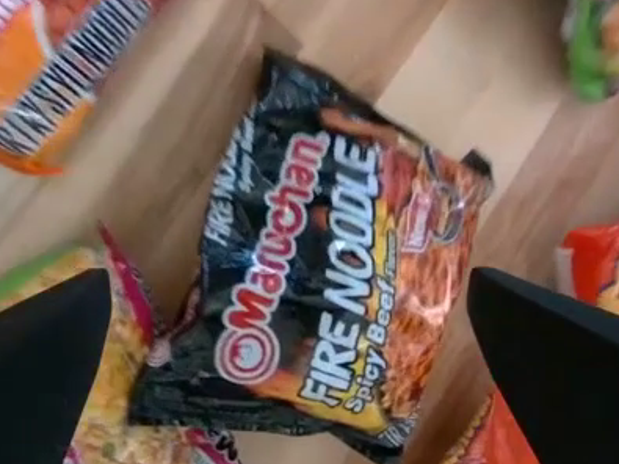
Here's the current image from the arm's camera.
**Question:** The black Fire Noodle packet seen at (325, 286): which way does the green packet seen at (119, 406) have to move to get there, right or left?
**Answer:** right

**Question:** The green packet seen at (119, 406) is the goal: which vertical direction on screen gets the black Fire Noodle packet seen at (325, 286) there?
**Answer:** down

